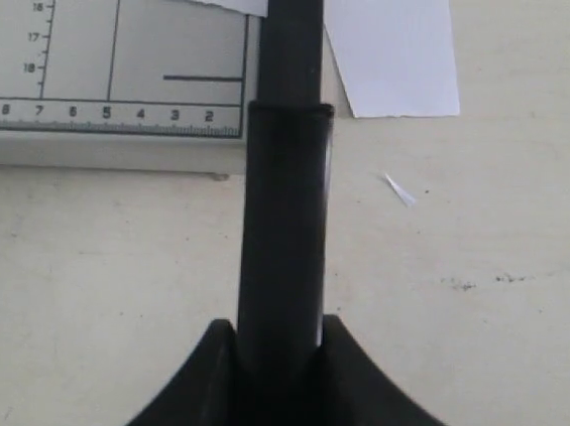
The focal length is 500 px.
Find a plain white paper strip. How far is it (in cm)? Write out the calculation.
Location: (390, 44)
Edges: (335, 59), (454, 57)
Apparent span = sqrt((454 - 335)^2 + (59 - 57)^2) = 119 px
Actual span: about 4.1 cm
Distance from the camera = focal length * actual span / apparent span = 500 * 4.1 / 119 = 17.2 cm
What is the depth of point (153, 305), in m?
0.17
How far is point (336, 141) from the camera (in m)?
0.17
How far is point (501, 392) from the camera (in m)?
0.16
